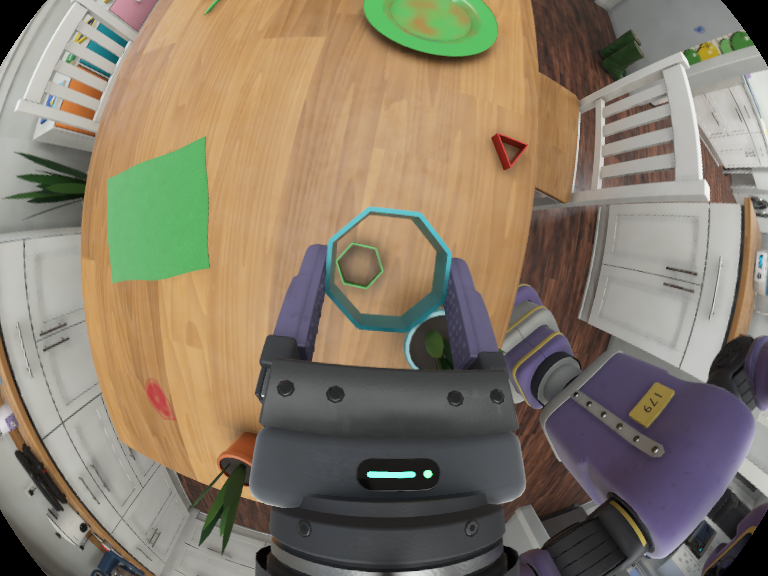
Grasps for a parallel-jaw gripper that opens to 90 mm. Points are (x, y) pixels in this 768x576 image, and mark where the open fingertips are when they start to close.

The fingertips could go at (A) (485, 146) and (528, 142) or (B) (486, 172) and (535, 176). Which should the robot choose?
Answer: A

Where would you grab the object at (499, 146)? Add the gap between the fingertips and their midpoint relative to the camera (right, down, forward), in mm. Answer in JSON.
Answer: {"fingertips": [[490, 129], [515, 171]], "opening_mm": 70, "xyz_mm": [169, -195, 317]}

